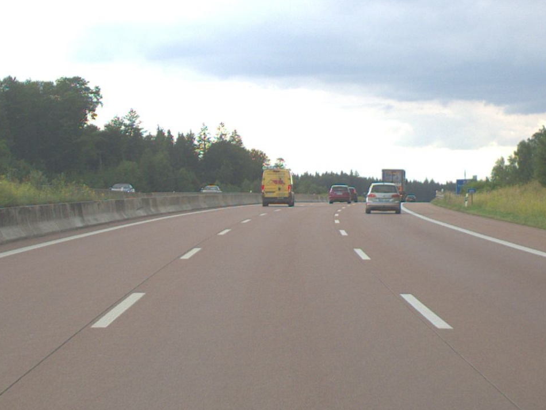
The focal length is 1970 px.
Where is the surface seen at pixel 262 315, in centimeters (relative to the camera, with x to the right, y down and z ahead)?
(-12, 120, 2165)

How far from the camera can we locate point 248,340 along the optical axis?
60.7ft

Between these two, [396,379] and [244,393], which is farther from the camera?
[396,379]

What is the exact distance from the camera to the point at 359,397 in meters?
13.8

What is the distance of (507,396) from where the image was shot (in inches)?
552

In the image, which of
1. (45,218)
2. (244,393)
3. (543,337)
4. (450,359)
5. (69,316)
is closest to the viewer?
(244,393)

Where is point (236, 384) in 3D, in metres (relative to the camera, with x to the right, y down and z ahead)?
(-0.27, 1.31, 14.50)

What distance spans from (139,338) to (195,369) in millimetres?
3029

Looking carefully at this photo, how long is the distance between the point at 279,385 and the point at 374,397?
3.22 feet

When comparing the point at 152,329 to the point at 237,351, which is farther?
the point at 152,329

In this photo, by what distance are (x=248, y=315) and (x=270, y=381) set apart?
6.87 metres

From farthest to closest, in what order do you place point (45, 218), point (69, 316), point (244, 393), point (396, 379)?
point (45, 218) > point (69, 316) > point (396, 379) > point (244, 393)

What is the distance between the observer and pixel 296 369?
51.3ft

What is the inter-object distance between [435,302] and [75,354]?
8.27 metres

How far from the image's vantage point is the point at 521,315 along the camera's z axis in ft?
72.2

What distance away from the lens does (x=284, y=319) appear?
2121 cm

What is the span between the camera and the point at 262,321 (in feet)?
67.9

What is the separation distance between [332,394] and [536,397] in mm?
1447

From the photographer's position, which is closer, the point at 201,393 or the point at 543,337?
the point at 201,393

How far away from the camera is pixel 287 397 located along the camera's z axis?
1369cm

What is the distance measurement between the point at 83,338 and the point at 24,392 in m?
4.61

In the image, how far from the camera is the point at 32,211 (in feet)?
160

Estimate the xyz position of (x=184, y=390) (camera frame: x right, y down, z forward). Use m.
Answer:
(-0.63, 1.31, 14.11)
